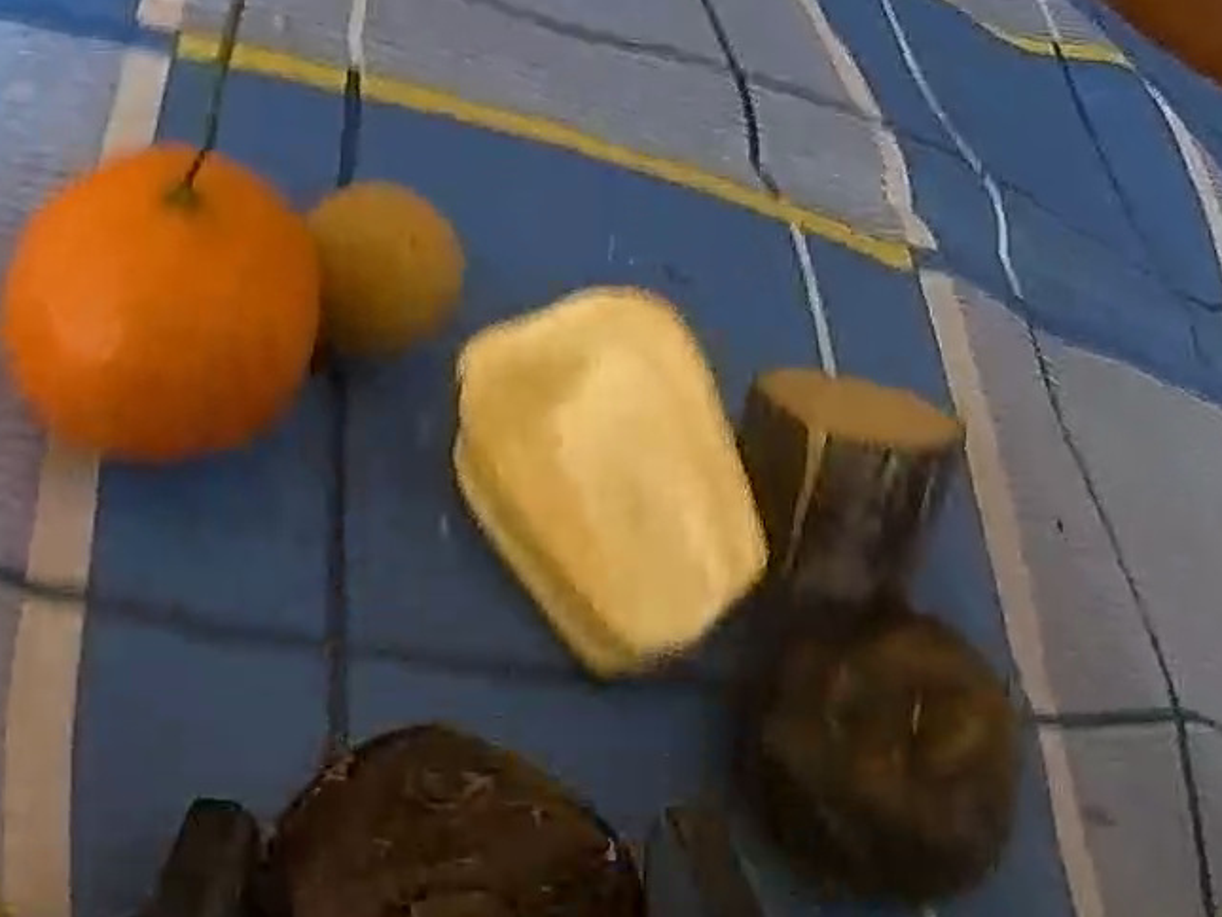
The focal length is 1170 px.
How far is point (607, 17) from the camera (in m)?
0.25
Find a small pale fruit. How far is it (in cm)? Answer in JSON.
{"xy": [387, 251], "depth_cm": 16.2}
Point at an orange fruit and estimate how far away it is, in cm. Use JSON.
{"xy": [156, 321], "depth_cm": 13.0}
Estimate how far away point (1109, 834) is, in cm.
18.5
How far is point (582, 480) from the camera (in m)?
0.15
